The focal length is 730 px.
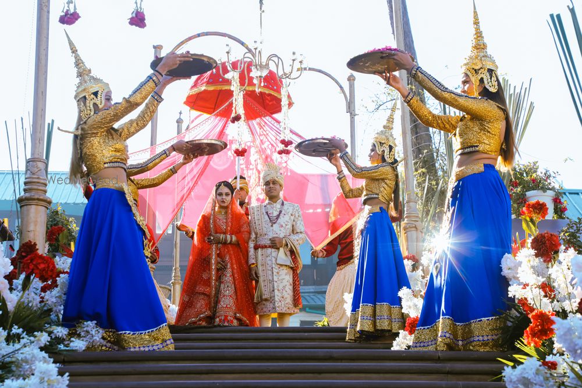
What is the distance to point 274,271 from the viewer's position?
8242 millimetres

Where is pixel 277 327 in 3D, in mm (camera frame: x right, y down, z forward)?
(-114, 1166, 6391)

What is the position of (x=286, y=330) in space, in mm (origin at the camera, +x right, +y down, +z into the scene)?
(-38, 1192, 6395)

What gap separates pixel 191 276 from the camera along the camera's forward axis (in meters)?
8.02

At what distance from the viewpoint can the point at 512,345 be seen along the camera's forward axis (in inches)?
200

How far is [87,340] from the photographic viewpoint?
5383 millimetres

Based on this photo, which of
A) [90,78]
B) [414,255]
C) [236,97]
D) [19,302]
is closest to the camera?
[19,302]

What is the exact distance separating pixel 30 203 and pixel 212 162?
3.67m

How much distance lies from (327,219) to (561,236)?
3038mm

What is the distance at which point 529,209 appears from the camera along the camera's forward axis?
220 inches

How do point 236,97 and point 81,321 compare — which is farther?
point 236,97

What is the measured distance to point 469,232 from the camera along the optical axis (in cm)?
555

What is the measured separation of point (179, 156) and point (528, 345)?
5784mm

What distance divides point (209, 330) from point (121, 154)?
1818 millimetres

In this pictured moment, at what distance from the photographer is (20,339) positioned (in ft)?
15.9

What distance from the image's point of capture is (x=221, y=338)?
6.26 meters

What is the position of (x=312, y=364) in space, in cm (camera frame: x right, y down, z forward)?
(15, 115, 496)

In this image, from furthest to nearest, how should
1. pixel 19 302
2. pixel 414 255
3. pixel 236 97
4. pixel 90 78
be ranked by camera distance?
pixel 236 97 → pixel 414 255 → pixel 90 78 → pixel 19 302

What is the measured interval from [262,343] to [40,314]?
1678 millimetres

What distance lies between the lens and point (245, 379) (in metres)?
4.82

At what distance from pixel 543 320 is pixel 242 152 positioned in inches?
242

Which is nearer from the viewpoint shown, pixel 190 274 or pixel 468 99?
pixel 468 99

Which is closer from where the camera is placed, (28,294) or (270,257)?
(28,294)
